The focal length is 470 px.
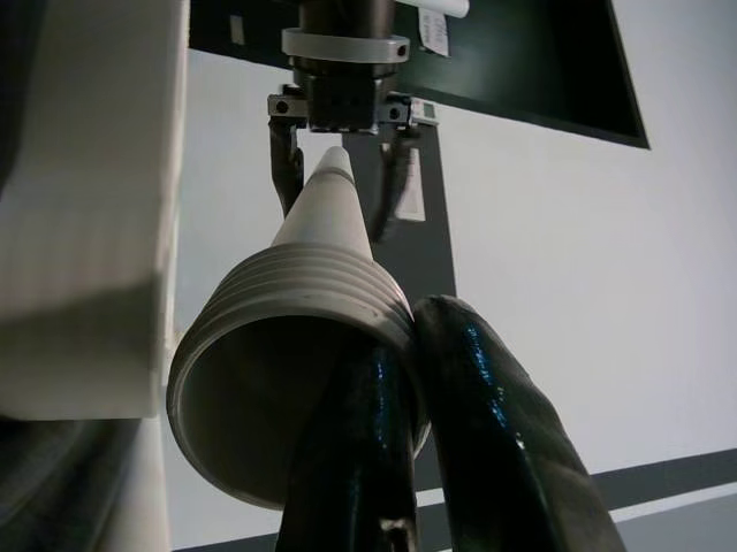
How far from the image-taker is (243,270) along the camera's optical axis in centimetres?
9.0

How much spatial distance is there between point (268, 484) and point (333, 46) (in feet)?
0.652

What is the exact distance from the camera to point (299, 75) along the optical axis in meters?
0.241

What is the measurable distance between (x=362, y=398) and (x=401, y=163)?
0.258 m

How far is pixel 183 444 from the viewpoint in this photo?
3.40 inches

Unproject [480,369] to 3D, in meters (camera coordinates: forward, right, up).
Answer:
(0.066, 0.016, -0.014)

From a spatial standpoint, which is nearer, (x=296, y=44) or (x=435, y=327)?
(x=435, y=327)

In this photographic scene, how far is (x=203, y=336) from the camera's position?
7.8cm

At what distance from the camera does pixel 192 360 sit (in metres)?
0.081

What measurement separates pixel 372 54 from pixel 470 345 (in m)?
0.194

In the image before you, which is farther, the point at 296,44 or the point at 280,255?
the point at 296,44

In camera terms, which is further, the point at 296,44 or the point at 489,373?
the point at 296,44

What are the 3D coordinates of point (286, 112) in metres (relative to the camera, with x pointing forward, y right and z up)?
(0.252, -0.044, 0.084)

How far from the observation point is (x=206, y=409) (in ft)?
0.303

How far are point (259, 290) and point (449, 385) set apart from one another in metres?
0.036

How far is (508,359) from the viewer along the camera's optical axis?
0.070 m

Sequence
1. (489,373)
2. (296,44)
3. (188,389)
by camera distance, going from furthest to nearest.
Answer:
1. (296,44)
2. (188,389)
3. (489,373)

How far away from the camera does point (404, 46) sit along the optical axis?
9.60 inches

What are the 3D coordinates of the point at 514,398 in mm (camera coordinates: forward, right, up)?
(62, 19, -17)

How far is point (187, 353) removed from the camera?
0.080 metres

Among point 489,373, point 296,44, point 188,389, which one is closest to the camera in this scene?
point 489,373
